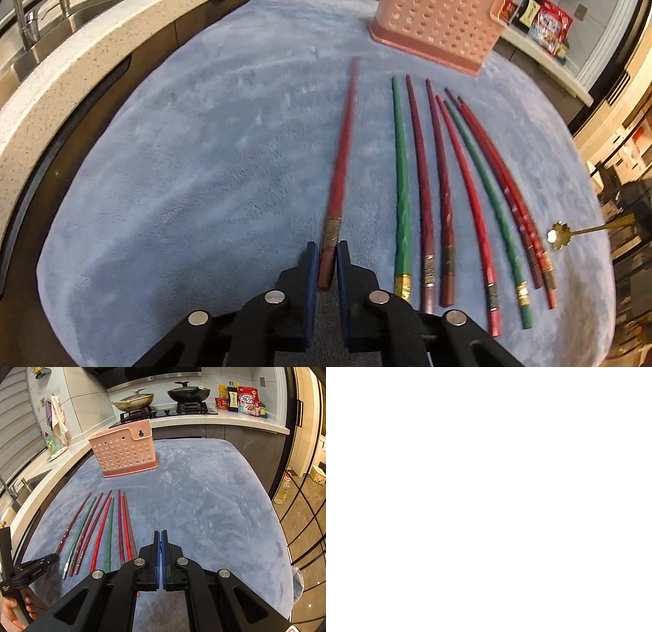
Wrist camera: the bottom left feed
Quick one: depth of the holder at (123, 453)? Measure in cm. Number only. 35.8
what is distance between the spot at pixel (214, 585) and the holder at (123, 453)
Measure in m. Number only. 0.375
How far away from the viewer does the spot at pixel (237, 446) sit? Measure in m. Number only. 0.725
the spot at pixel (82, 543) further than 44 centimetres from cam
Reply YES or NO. NO
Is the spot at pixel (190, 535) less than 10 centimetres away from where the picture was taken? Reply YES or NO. NO
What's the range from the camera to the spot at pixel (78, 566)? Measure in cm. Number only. 20.5
